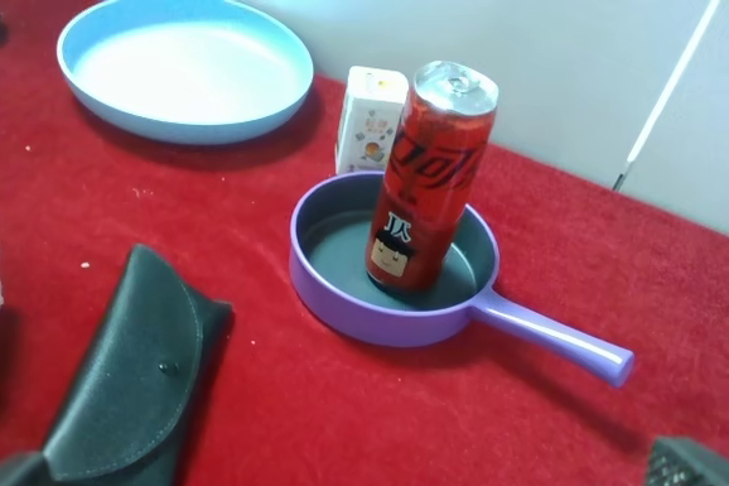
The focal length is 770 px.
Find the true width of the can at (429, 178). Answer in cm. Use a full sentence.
Edge to edge, the can at (429, 178) spans 5.2 cm.
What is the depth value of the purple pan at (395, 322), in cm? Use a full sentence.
Seen from the camera, the purple pan at (395, 322) lies at a depth of 48.0 cm.
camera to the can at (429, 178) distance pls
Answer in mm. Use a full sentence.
Measured from the camera, the can at (429, 178) is 452 mm away.
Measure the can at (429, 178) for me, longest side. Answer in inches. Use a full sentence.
The estimate for the length of the can at (429, 178) is 6.2 in.
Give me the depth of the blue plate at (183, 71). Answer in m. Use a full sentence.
The blue plate at (183, 71) appears at a camera distance of 0.683 m.
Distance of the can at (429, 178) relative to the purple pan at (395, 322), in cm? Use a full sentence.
The real-world distance between the purple pan at (395, 322) and the can at (429, 178) is approximately 9.1 cm.
